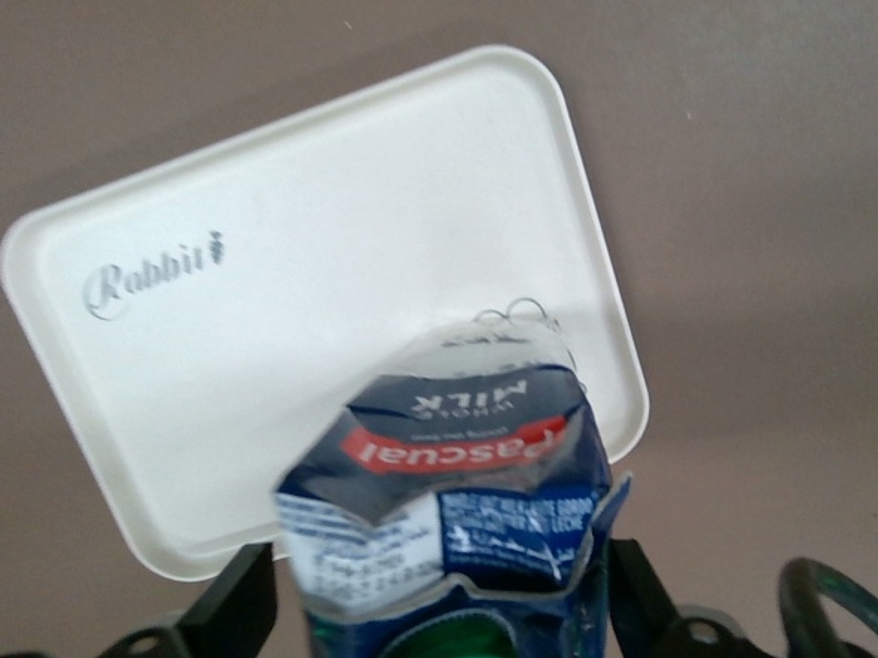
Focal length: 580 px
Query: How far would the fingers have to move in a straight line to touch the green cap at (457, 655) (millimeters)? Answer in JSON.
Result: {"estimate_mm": 56}
